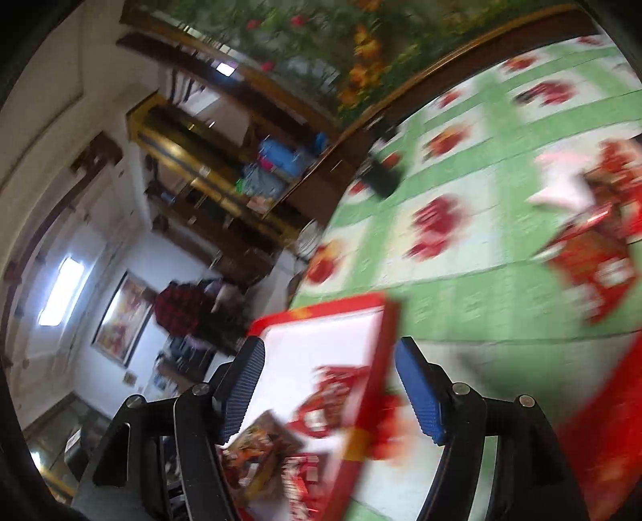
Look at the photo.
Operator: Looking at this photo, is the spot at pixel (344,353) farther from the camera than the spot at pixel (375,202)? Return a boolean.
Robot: false
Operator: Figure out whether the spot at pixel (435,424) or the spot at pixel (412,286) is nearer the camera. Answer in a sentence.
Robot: It's the spot at pixel (435,424).
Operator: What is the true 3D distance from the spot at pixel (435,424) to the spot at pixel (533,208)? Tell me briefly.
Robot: About 18.4 centimetres, straight-line.
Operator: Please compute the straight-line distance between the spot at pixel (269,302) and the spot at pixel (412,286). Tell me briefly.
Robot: Somewhere around 300.9 centimetres.
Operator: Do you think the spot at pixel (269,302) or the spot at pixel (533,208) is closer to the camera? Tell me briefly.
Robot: Closer: the spot at pixel (533,208)
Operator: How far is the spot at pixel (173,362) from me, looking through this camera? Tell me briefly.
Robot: Somewhere near 385.0 centimetres.
